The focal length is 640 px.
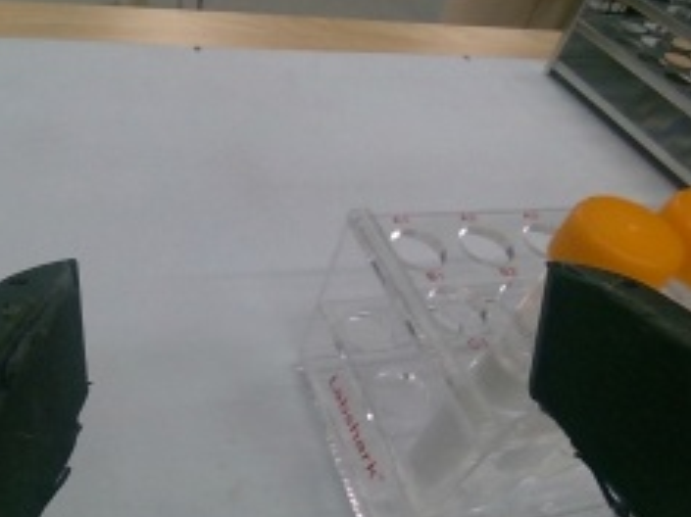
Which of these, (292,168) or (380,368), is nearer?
(380,368)

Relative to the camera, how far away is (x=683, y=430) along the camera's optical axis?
0.079 metres

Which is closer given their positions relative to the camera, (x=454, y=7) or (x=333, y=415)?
(x=333, y=415)

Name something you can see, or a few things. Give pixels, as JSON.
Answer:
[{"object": "clear tube rack", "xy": [442, 424]}]

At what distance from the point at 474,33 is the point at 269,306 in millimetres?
413

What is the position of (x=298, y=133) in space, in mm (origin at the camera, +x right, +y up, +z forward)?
(-27, 68, 353)

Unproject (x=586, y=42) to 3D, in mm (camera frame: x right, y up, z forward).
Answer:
(159, 145, 468)

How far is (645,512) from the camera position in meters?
0.084

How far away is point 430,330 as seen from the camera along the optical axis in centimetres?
16.5

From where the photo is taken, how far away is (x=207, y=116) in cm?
34.3

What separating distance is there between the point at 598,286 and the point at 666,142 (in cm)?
36.8

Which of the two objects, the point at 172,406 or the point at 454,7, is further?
the point at 454,7

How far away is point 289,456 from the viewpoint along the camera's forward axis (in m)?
0.206

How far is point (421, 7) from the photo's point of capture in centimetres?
247.0

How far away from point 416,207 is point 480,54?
0.265m

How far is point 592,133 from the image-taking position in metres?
0.444

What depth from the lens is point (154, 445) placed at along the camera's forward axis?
7.63 inches

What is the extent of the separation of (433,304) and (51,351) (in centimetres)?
11.6
